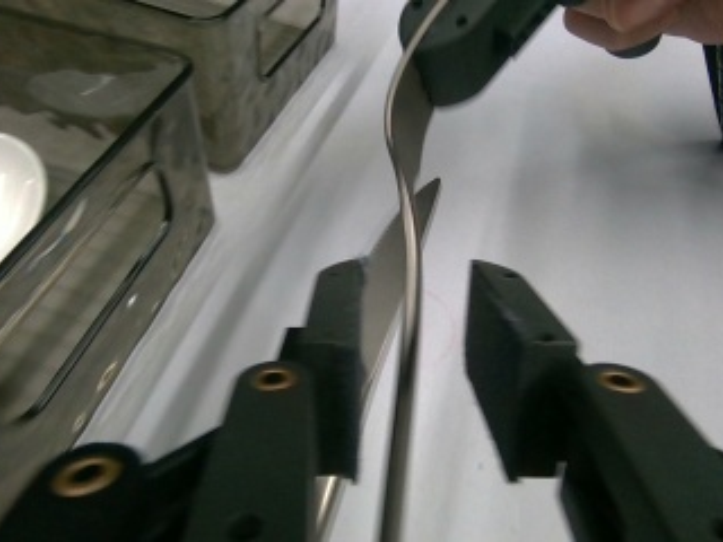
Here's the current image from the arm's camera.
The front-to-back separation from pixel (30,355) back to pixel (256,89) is 57 mm.
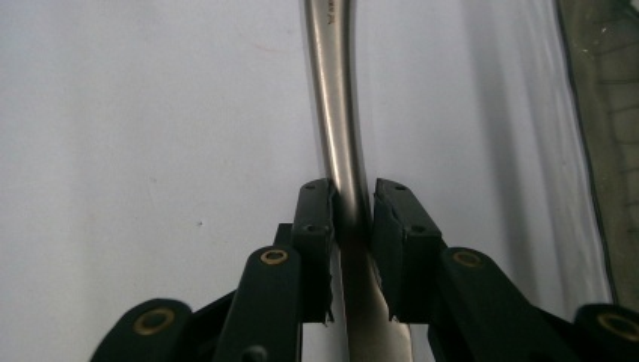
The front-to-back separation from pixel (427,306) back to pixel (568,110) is 38 mm.
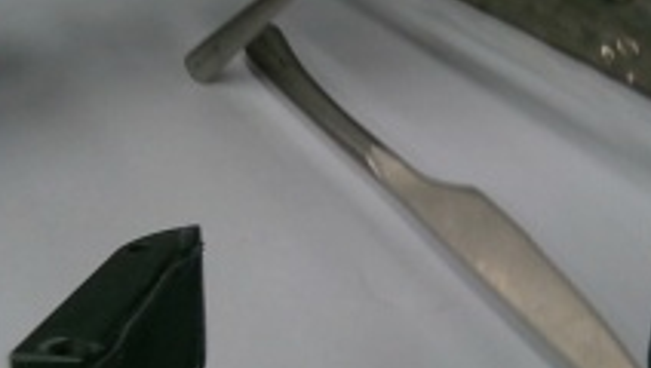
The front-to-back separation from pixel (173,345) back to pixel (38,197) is 181 mm.
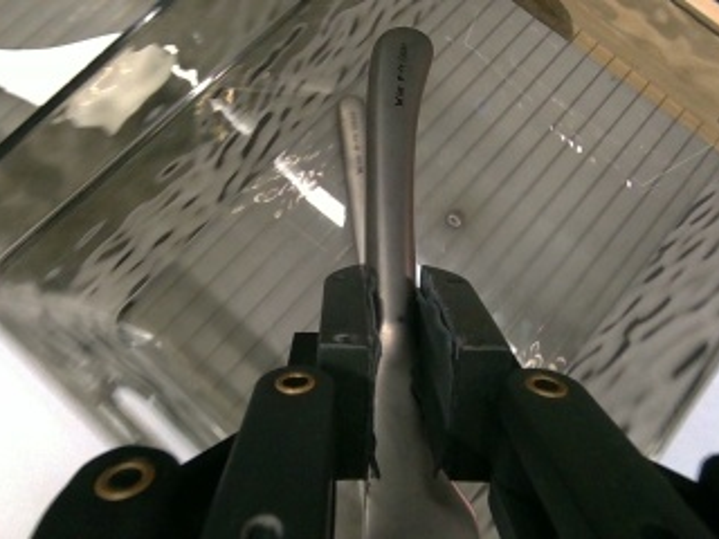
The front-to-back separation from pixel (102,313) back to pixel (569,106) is 40 mm.
